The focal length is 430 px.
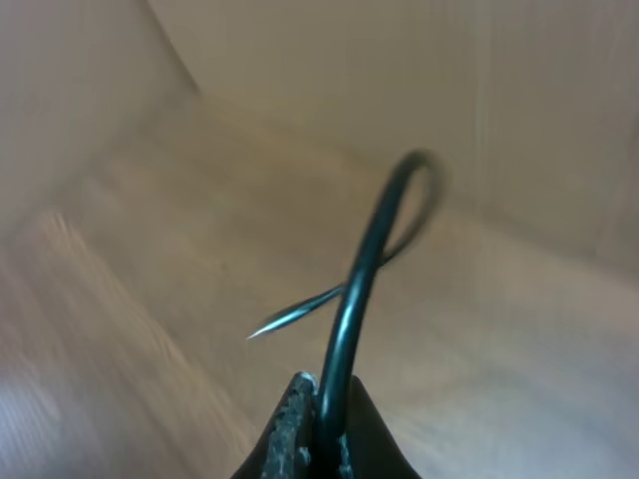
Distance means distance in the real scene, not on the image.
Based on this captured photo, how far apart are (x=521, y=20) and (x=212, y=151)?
0.60 m

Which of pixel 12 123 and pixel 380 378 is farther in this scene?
pixel 12 123

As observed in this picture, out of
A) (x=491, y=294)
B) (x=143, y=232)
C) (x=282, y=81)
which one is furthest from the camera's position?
(x=143, y=232)

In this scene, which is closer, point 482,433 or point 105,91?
point 482,433

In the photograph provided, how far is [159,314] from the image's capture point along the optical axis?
621 millimetres

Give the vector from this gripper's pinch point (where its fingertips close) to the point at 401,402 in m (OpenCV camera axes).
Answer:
(0.082, 0.135, 0.351)

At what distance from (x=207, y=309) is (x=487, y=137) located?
1.373 feet

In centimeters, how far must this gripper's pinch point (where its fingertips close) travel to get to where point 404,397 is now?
38.6

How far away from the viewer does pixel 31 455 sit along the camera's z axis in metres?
0.55

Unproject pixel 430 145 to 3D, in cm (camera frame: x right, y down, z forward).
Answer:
(13.9, -11.7, 53.3)

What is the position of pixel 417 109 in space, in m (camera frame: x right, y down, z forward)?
(0.115, -0.152, 0.501)

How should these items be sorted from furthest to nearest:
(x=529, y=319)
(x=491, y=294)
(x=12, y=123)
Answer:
(x=12, y=123) → (x=491, y=294) → (x=529, y=319)

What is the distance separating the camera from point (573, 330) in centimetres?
43.1

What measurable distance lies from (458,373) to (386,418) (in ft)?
0.29

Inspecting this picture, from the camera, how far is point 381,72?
498 millimetres

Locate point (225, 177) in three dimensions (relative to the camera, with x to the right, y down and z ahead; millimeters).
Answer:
(-161, -107, 753)

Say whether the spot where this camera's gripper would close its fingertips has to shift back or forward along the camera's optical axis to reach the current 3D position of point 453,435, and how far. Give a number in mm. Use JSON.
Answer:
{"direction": "forward", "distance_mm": 318}

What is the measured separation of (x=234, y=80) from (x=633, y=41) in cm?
64.7

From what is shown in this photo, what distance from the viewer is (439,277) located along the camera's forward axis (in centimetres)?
51.5

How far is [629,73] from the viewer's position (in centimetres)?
30.6

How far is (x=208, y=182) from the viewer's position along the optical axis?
761 millimetres

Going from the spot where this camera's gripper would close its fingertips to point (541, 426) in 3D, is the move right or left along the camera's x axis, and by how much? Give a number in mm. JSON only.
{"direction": "right", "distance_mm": 203}

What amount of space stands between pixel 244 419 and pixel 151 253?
33.3cm

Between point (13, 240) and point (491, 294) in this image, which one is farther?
point (13, 240)

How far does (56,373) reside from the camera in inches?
24.43

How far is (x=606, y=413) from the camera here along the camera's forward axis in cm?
38.1

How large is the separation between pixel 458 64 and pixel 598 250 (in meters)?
0.25
